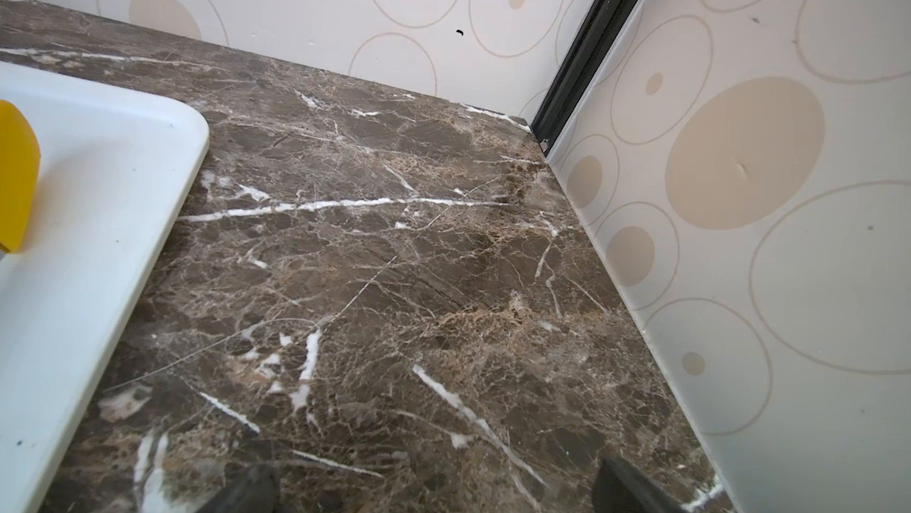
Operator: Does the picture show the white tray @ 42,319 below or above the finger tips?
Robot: above
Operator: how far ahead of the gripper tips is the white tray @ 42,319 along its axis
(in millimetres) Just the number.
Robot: 55
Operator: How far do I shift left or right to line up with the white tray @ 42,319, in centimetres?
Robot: left: 16
